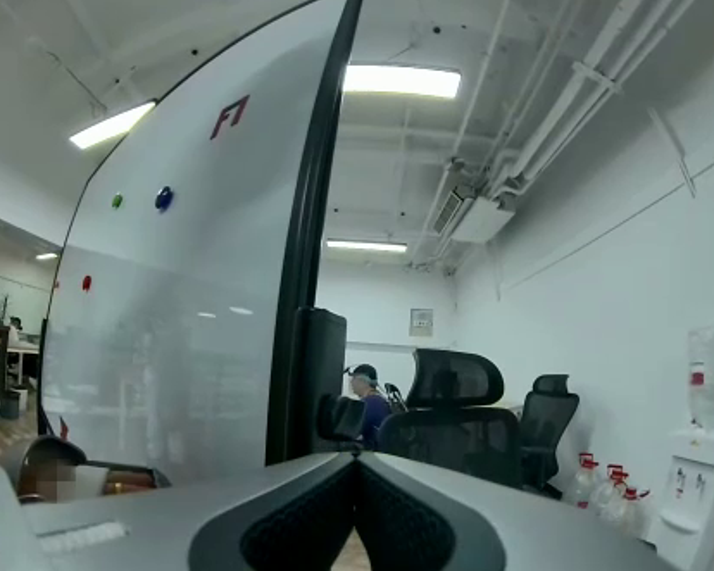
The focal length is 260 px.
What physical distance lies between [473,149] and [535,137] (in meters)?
1.083

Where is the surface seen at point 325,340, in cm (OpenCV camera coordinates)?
(-1.7, 2.8, 13.2)

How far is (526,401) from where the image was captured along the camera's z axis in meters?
1.853

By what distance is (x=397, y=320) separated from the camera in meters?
4.988

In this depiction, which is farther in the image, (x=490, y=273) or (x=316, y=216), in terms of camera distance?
(x=490, y=273)

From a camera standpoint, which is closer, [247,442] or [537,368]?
[247,442]

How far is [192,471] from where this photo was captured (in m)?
0.148

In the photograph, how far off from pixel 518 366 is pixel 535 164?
2005 mm

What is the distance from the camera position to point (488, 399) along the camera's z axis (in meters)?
0.723

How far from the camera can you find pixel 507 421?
2.259 ft

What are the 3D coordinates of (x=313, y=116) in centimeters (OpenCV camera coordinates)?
(-3.5, -13.8, 19.7)

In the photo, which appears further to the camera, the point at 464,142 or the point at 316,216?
the point at 464,142

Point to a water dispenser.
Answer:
(706, 423)

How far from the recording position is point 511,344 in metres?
2.728

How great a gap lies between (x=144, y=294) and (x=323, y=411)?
250 mm

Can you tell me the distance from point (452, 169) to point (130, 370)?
2.593m

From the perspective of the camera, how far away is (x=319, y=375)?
126 millimetres

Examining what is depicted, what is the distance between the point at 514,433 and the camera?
666 millimetres
